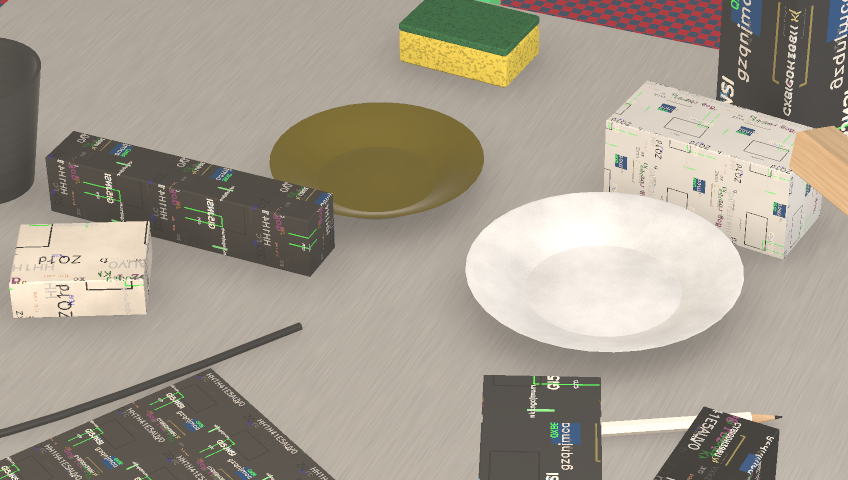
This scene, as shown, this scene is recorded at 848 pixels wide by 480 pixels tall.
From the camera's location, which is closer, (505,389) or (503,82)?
(505,389)

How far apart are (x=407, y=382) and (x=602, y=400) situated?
122mm

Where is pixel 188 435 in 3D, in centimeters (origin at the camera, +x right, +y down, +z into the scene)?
(-13.6, 11.3, 142.6)

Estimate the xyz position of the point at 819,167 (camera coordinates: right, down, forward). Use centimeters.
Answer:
(20.9, -3.8, 130.2)

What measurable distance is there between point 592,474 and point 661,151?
15.20 inches

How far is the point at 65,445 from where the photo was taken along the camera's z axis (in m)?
1.420

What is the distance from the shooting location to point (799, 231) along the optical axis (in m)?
1.656

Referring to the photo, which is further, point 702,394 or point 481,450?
point 702,394

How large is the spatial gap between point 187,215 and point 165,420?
0.808 feet

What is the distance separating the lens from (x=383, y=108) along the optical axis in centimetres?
177.3

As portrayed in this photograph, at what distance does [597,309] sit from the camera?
5.230 feet

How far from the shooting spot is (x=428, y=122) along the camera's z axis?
1762 mm

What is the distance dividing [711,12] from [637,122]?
2173 millimetres

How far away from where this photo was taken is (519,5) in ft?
12.535

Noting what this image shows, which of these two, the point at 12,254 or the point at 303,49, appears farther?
the point at 303,49

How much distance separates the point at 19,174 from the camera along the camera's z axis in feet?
5.599

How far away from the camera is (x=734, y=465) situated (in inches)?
52.98
